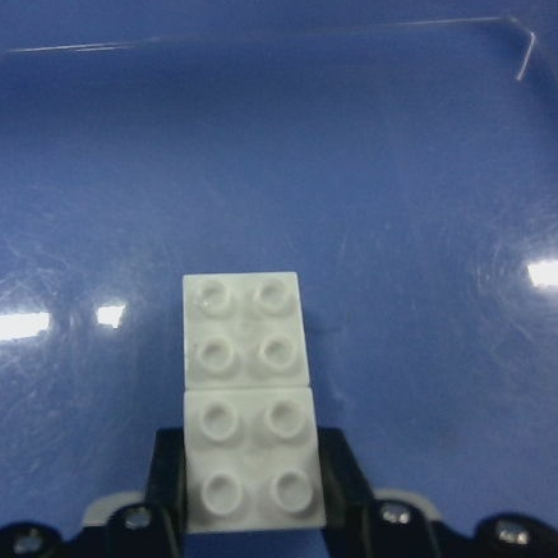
The separation between the fingertips and the block at (244, 335) measures 3.6 cm.
The left-right offset of the blue tray at (91, 124) with respect to the end effector is 5.3 cm to the left.
The forward distance from the fingertips along the gripper's axis to the blue tray at (91, 124) is 6.3 cm.
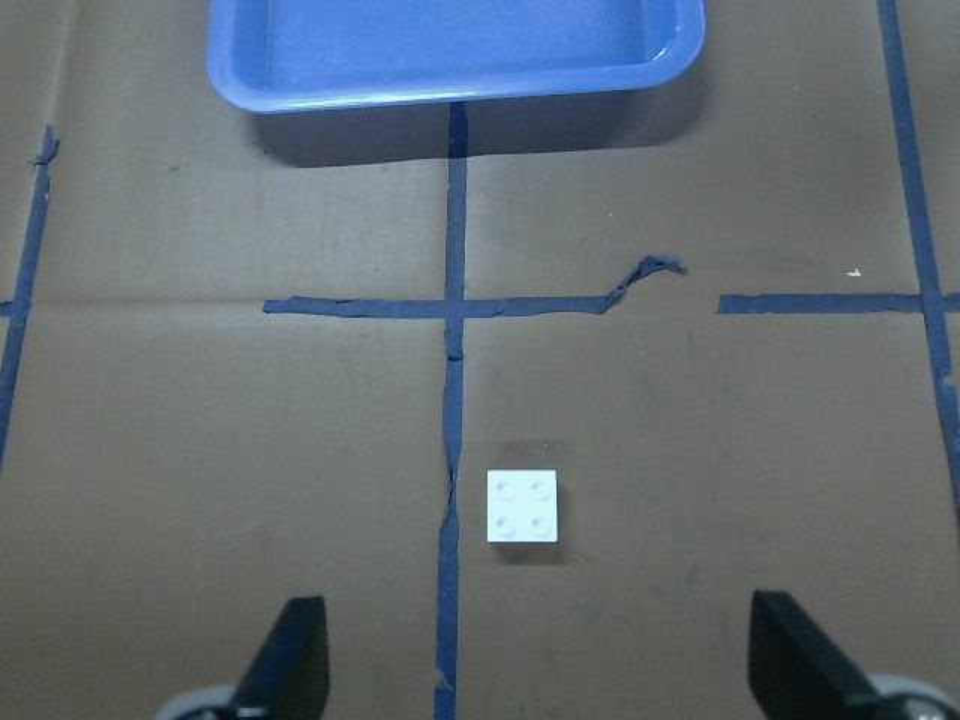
The separation between the fingertips and the block at (521, 495) measures 15.7 cm.
The left-right offset of the blue tray at (281, 56) with respect to the end effector is 13.0 cm to the left.
The forward distance from the fingertips along the gripper's axis to the blue tray at (281, 56) is 26.8 cm.
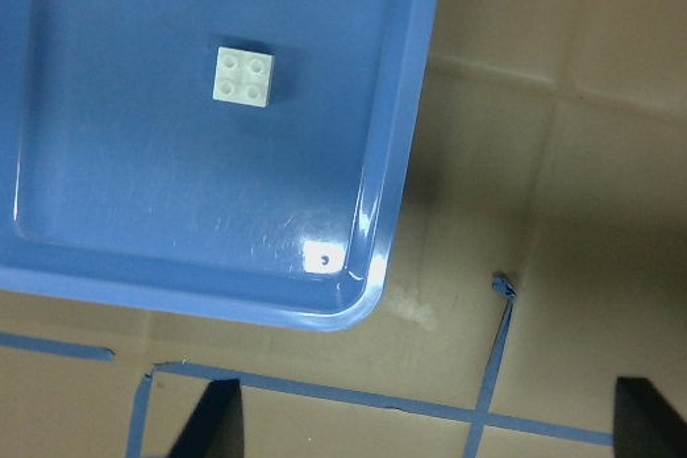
The separation between the fingertips and the blue tray at (121, 187) measures 30.2 cm.
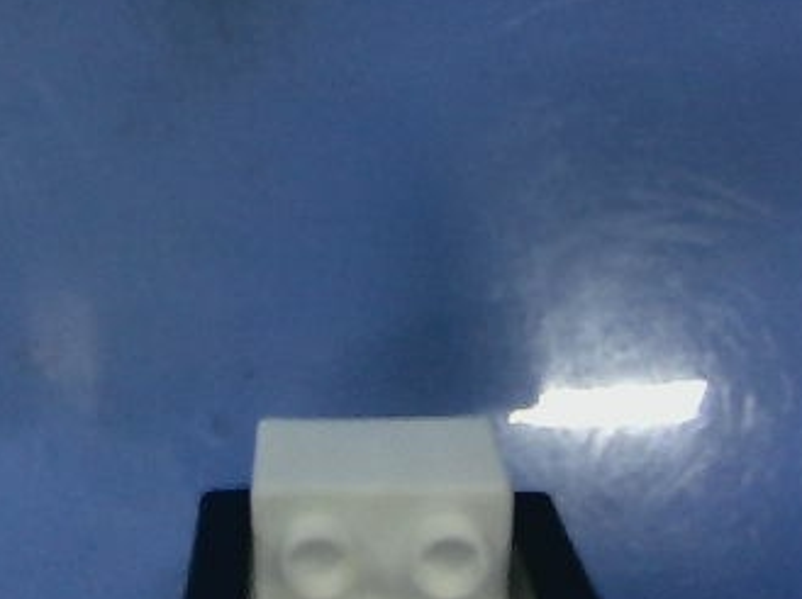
The separation between the fingertips and the block at (381, 517) measures 1.8 cm.
